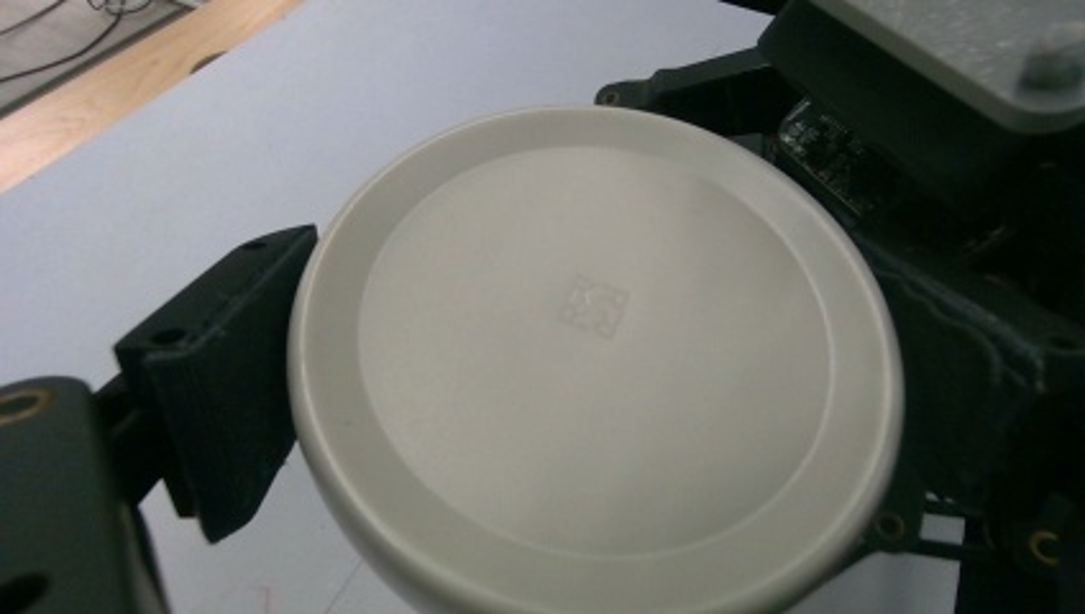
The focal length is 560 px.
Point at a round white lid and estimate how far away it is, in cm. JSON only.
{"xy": [594, 346], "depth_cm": 7.4}
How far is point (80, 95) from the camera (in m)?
0.392
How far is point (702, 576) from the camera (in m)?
0.059
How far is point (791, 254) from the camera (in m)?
0.081
